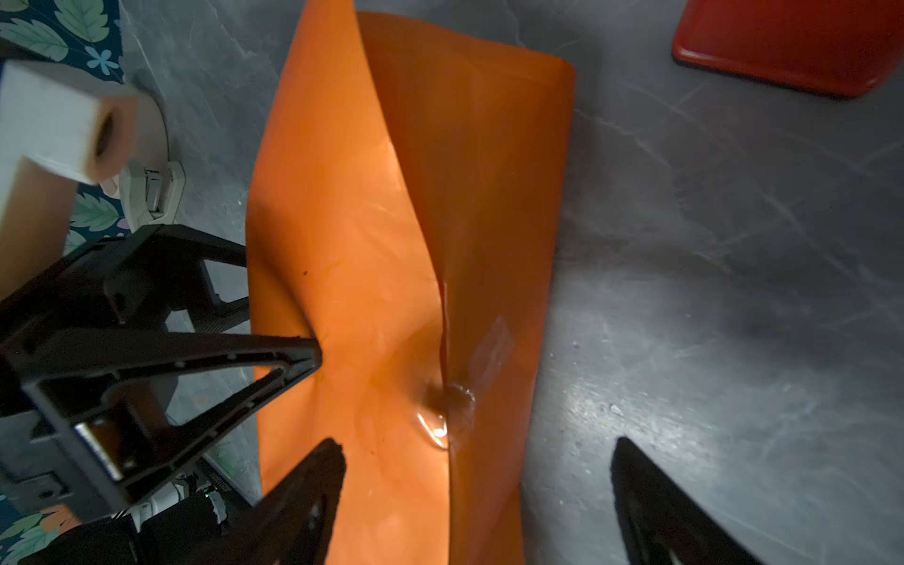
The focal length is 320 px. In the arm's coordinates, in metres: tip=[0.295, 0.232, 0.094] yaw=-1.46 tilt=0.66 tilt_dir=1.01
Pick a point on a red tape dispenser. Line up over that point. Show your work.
Red tape dispenser: pixel (782, 44)
Where the gripper would land: (551, 368)
Gap right in the picture: about 0.078 m
Gap up in the picture: about 0.121 m
Picture right, in the arm's axes = (cos(yaw), sin(yaw)) = (cos(-1.46), sin(-1.46)) = (0.111, -0.994)
Picture up, in the arm's axes = (-sin(yaw), cos(yaw)) = (0.994, 0.111)
Move = gap right * picture right + gap up * picture up = 0.078 * (0.111, -0.994) + 0.121 * (0.994, 0.111) = (0.129, -0.064) m
New position = tip + move = (0.295, 0.232) + (0.129, -0.064) = (0.424, 0.168) m
Distance to move = sqrt(0.129^2 + (-0.064)^2) = 0.144 m
Lined up before the move (within 0.02 m)? 0.144 >= 0.02, so no
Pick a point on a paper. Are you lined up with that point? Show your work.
Paper: pixel (391, 245)
Where the gripper would land: (551, 368)
Gap right in the picture: about -0.025 m
Gap up in the picture: about 0.058 m
Picture right, in the arm's axes = (cos(yaw), sin(yaw)) = (cos(-1.46), sin(-1.46)) = (0.111, -0.994)
Picture up, in the arm's axes = (-sin(yaw), cos(yaw)) = (0.994, 0.111)
Move = gap right * picture right + gap up * picture up = -0.025 * (0.111, -0.994) + 0.058 * (0.994, 0.111) = (0.055, 0.031) m
New position = tip + move = (0.295, 0.232) + (0.055, 0.031) = (0.350, 0.263) m
Distance to move = sqrt(0.055^2 + 0.031^2) = 0.063 m
Lined up (within 0.02 m)? 0.063 >= 0.02, so no
